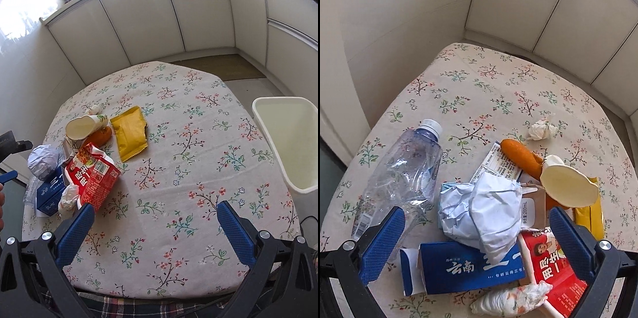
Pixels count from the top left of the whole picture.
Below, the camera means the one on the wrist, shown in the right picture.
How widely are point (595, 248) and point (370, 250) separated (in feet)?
0.342

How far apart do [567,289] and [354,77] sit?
51.6cm

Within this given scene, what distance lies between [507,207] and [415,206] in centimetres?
10.7

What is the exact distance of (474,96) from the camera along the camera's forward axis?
0.302 m

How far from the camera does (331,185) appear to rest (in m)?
0.210

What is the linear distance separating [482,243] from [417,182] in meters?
0.111

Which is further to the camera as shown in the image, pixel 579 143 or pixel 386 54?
pixel 386 54

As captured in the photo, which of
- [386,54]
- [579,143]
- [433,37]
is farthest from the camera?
[433,37]

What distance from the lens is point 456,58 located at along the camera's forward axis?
354 millimetres

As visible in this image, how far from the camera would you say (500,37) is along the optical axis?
80.7 centimetres

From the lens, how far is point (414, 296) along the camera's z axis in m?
0.154

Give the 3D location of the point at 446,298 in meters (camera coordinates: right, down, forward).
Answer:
(-0.039, 0.166, 0.162)

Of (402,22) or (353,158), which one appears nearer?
(353,158)

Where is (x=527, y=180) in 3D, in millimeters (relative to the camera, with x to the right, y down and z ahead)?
(73, 32, 259)

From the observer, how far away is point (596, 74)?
775 mm

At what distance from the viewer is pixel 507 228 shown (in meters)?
0.127

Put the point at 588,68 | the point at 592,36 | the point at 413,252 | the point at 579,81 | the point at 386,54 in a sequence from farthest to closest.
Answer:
the point at 579,81
the point at 588,68
the point at 592,36
the point at 386,54
the point at 413,252

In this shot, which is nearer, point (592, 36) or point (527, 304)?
point (527, 304)

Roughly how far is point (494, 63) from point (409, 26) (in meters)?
0.278

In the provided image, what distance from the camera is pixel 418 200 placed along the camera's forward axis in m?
0.190

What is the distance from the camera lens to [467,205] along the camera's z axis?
160 millimetres

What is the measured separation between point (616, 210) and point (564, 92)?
0.985ft

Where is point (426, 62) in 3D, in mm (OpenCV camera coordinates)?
(-203, -373, 598)
